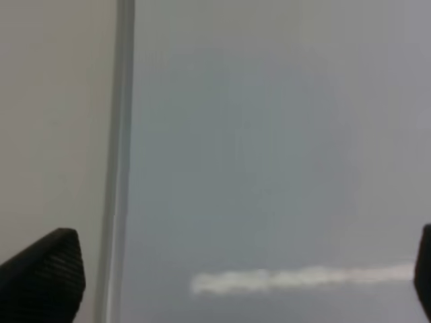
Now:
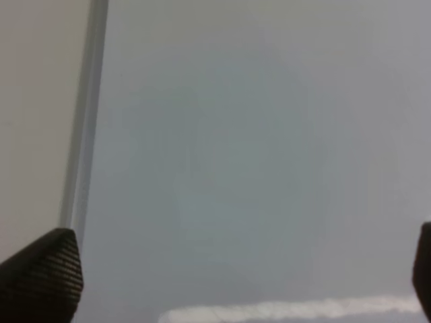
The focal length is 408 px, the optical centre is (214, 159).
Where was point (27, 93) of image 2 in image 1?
[65, 97]
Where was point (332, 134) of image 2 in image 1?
[354, 119]
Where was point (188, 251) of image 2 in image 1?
[222, 238]
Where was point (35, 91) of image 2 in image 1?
[72, 95]
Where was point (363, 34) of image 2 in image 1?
[384, 14]
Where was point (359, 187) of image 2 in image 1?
[381, 170]
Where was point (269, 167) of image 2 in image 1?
[293, 155]
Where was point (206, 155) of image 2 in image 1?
[233, 146]
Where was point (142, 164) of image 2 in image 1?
[174, 159]
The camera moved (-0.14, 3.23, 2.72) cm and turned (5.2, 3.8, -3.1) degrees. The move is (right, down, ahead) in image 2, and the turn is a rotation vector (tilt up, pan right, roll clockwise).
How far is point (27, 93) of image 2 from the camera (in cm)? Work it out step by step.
Match in image 1: (65, 97)
Lens distortion: small
With the camera's turn undone = (65, 97) rotated by (-5.2, -3.8, 3.1) degrees = (38, 125)
Shift in y = 125 - 93 = 32 px
Pixels from centre = 125 - 159 = -34 px
Depth = (focal length * move down - pixels from centre * move ahead) / shift = (408 * 3.23 - (-34) * 2.72) / 32 = (1317.84 - (-92.48)) / 32 = 1410.32 / 32 = 44.1 cm
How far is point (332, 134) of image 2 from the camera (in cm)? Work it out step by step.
Match in image 1: (354, 119)
Lens distortion: small
With the camera's turn undone = (354, 119) rotated by (-5.2, -3.8, 3.1) degrees = (325, 163)
Shift in y = 163 - 134 = 29 px
Pixels from centre = 163 - 159 = 4 px
Depth = (focal length * move down - pixels from centre * move ahead) / shift = (408 * 3.23 - 4 * 2.72) / 29 = (1317.84 - 10.88) / 29 = 1306.96 / 29 = 45.1 cm
